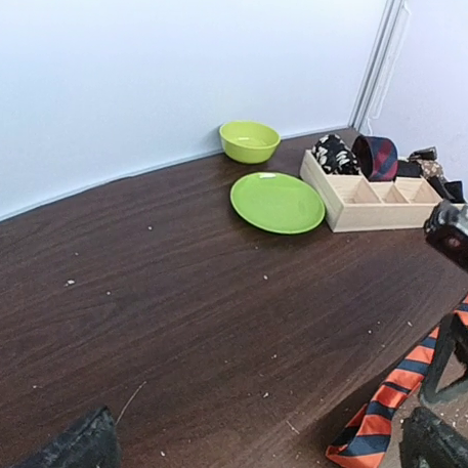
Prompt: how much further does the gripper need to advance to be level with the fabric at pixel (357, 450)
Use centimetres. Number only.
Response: 10.1

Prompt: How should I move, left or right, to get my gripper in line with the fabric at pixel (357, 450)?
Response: right

